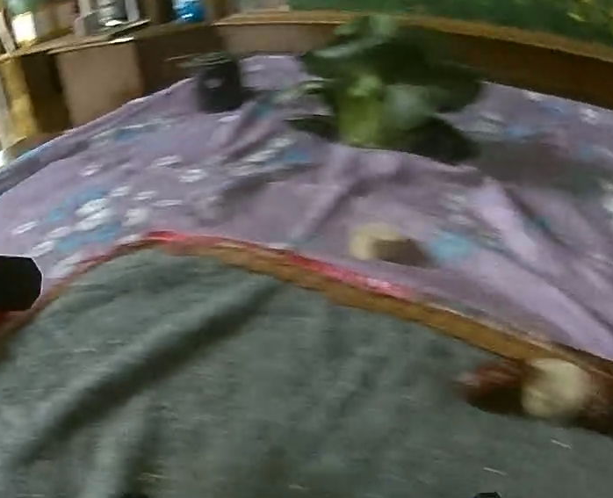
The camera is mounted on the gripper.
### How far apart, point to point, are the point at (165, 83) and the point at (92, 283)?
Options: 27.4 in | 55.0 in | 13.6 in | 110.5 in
55.0 in

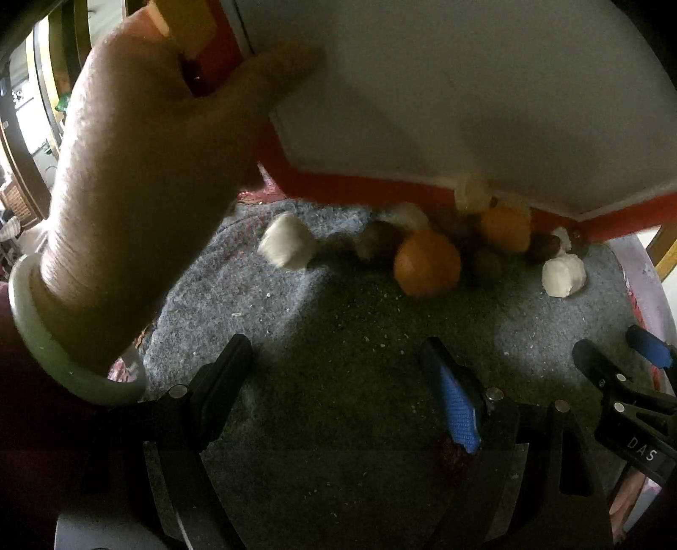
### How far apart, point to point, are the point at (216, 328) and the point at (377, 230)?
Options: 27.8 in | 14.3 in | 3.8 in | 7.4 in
3.8 in

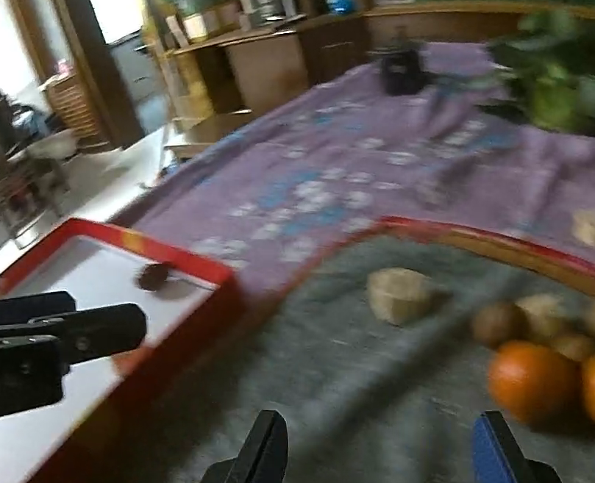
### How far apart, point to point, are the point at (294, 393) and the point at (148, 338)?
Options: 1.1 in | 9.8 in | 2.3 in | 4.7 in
4.7 in

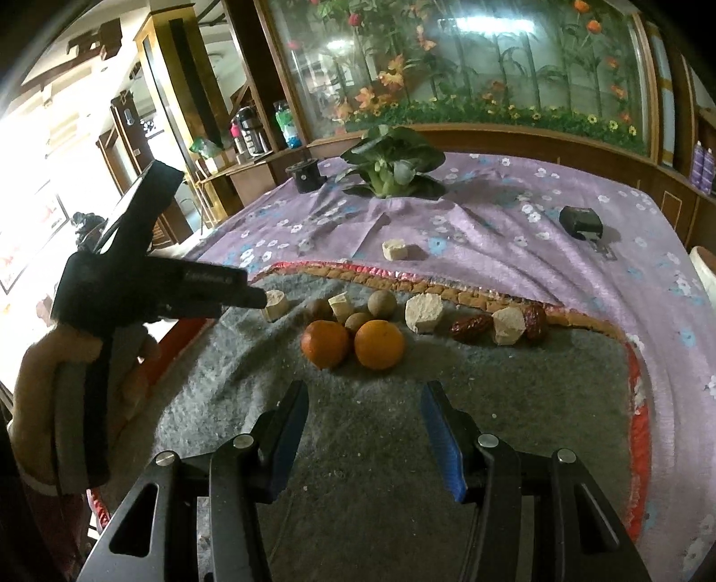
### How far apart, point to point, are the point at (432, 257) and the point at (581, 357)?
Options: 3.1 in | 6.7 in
6.7 in

